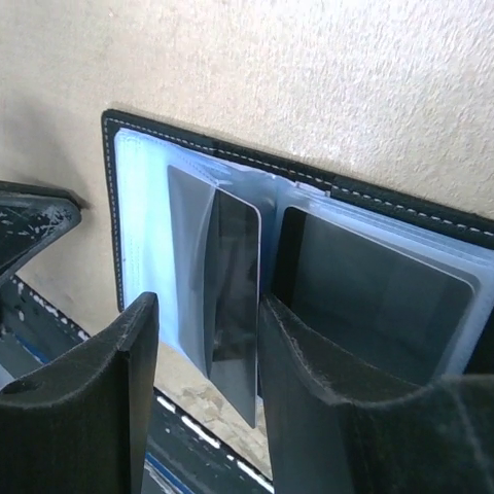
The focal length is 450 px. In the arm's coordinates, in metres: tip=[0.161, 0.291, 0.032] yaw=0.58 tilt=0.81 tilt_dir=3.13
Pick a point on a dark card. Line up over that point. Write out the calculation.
Dark card: pixel (235, 288)
Where the gripper would land: (234, 282)
Gap right in the image: about 0.001 m
Gap up in the image: about -0.003 m
Image right, in the arm's axes = (cos(yaw), sin(yaw)) = (cos(0.58), sin(0.58)) = (0.836, 0.548)
Image up, in the arm's axes = (-sin(yaw), cos(yaw)) = (-0.548, 0.836)
Move = gap right * image right + gap up * image up = 0.001 * (0.836, 0.548) + (-0.003) * (-0.548, 0.836) = (0.002, -0.002) m
New position = tip + move = (0.161, 0.291) + (0.002, -0.002) = (0.163, 0.289) m
Distance to move = sqrt(0.002^2 + (-0.002)^2) = 0.003 m
Lined up to begin with (within 0.02 m)? 0.003 < 0.02, so yes
